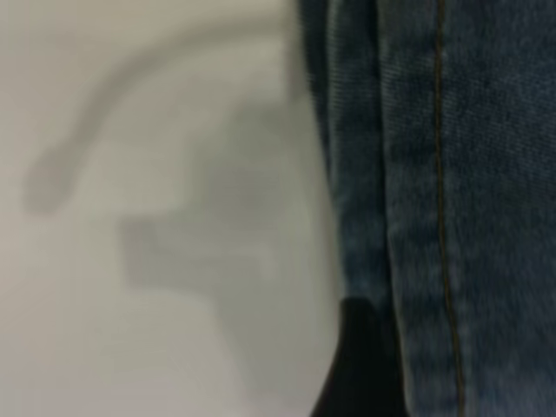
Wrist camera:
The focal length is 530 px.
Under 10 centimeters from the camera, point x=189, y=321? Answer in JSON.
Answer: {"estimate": false}
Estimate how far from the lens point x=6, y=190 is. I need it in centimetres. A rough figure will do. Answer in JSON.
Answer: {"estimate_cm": 13}
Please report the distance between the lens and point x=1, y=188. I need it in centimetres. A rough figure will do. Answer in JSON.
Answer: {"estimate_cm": 13}
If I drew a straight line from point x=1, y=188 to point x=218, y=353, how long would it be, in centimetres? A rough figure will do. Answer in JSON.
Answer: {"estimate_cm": 7}
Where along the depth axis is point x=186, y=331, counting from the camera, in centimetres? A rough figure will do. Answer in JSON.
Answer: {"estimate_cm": 14}
